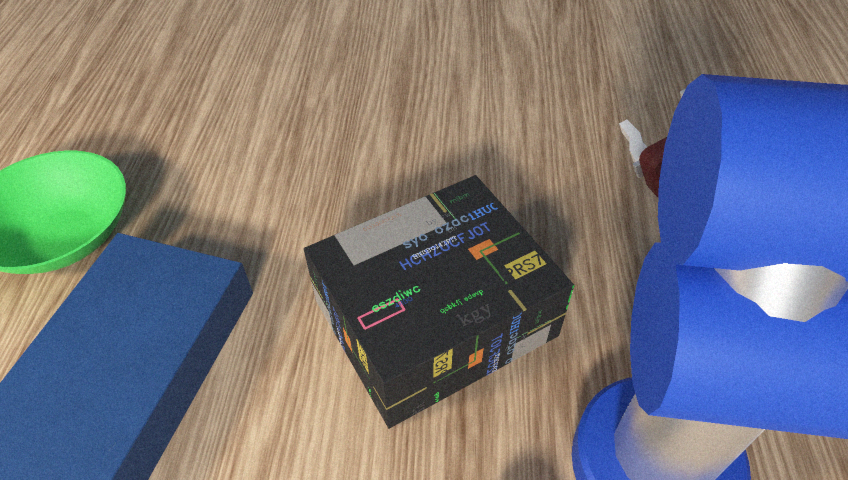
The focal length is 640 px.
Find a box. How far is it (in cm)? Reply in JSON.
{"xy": [436, 296], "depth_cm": 51.4}
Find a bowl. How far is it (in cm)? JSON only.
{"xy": [57, 209], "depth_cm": 68.1}
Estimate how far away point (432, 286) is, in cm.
52.1
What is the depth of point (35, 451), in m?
0.467
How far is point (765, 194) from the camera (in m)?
0.279
